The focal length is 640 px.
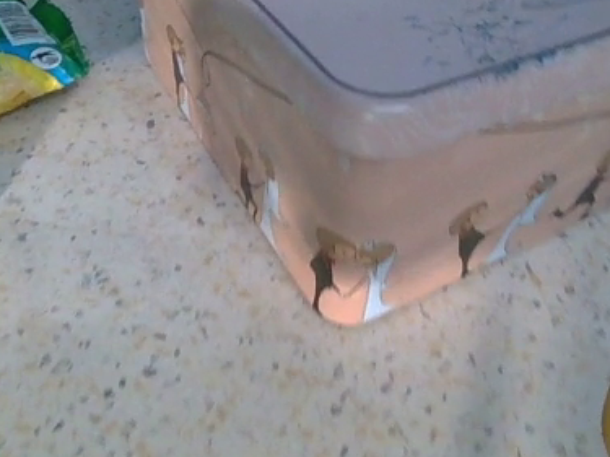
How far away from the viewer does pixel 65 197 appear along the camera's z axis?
0.226m

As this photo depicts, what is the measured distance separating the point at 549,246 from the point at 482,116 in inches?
3.70

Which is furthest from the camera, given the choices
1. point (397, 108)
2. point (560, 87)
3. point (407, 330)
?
point (407, 330)

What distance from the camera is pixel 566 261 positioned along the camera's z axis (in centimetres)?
21.9

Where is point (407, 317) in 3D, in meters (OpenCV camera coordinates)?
(0.031, 0.027, 0.201)

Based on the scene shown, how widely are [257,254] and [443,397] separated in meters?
0.073

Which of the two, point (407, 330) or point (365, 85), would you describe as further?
point (407, 330)

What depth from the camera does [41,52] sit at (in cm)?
24.7

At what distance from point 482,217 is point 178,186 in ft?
0.359

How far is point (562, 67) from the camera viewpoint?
0.149 metres

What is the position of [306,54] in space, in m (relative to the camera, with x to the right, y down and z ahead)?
(0.000, -0.040, 0.142)

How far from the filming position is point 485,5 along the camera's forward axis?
16.1 centimetres

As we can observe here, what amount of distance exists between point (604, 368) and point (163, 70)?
7.67 inches

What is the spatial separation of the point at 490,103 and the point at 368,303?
0.071 meters

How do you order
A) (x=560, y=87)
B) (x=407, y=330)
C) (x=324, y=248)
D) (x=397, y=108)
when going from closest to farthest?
(x=397, y=108), (x=560, y=87), (x=324, y=248), (x=407, y=330)

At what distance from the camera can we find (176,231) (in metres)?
0.218

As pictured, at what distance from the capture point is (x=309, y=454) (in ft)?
0.562

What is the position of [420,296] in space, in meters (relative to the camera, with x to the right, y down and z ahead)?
(0.036, 0.021, 0.203)

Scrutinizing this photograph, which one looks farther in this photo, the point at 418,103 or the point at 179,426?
the point at 179,426

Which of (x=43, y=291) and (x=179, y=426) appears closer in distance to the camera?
(x=179, y=426)

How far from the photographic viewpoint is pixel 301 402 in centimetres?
18.0

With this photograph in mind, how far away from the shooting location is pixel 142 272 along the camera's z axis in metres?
0.206
